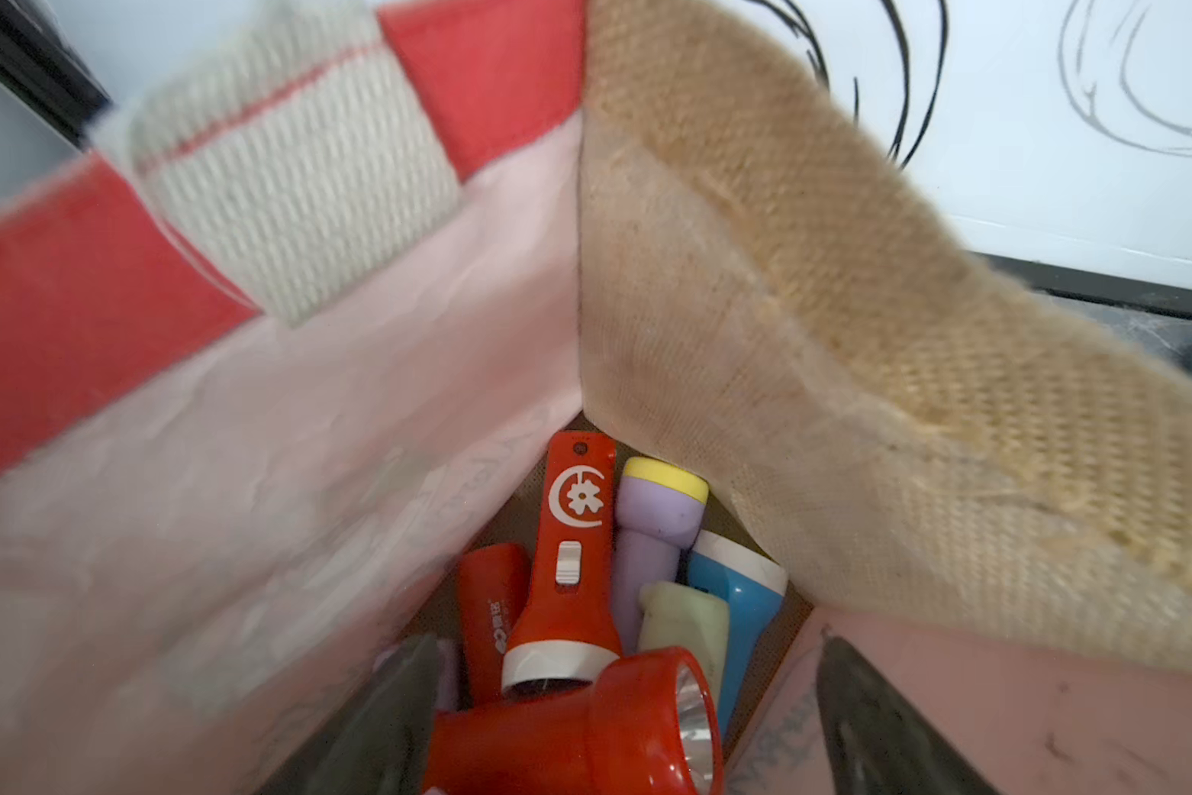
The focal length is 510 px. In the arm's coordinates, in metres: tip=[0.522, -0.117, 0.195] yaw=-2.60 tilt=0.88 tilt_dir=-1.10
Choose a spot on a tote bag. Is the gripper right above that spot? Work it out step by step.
Tote bag: pixel (851, 258)
Where the gripper would land: (604, 627)
Error right in the image ~ 0.032 m
Error up in the image ~ 0.054 m
Image right, in the arm's axes = (cos(yaw), sin(yaw)) = (cos(-2.60), sin(-2.60)) = (-0.857, -0.516)
Image up, in the arm's axes = (-sin(yaw), cos(yaw)) = (0.516, -0.857)
Move = error right * image right + error up * image up = 0.032 * (-0.857, -0.516) + 0.054 * (0.516, -0.857) = (0.000, -0.063) m
Target = tip + move = (0.522, -0.117) + (0.000, -0.063) = (0.522, -0.180) m
Distance to move = sqrt(0.000**2 + (-0.063)**2) = 0.063 m
Lined up (within 0.02 m)? 0.063 >= 0.02, so no
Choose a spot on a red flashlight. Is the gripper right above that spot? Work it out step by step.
Red flashlight: pixel (581, 742)
Where the gripper would land: (604, 627)
Error right in the image ~ -0.008 m
Error up in the image ~ -0.030 m
Image right, in the arm's axes = (cos(yaw), sin(yaw)) = (cos(-2.60), sin(-2.60)) = (-0.857, -0.516)
Image up, in the arm's axes = (-sin(yaw), cos(yaw)) = (0.516, -0.857)
Move = error right * image right + error up * image up = -0.008 * (-0.857, -0.516) + (-0.030) * (0.516, -0.857) = (-0.009, 0.030) m
Target = tip + move = (0.522, -0.117) + (-0.009, 0.030) = (0.513, -0.087) m
Distance to move = sqrt((-0.009)**2 + 0.030**2) = 0.031 m
Lined up (within 0.02 m)? 0.031 >= 0.02, so no
